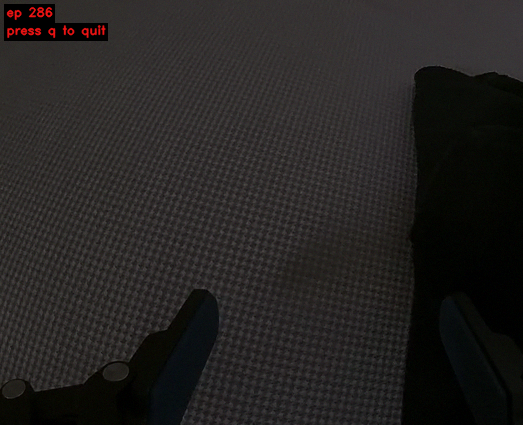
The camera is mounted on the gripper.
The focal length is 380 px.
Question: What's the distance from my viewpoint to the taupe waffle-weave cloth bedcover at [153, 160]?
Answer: 6.5 inches

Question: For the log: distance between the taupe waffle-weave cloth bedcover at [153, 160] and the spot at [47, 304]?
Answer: 3.1 inches

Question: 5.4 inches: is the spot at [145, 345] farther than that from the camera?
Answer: nope

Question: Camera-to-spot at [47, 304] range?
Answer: 5.3 inches

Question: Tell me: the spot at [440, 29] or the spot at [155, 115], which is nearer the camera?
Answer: the spot at [155, 115]

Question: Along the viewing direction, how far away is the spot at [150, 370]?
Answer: 3.1 inches

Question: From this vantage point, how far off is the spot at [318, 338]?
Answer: 5.5 inches

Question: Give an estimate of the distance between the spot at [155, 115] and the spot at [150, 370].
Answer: 5.1 inches

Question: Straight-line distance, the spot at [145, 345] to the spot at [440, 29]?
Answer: 10.9 inches

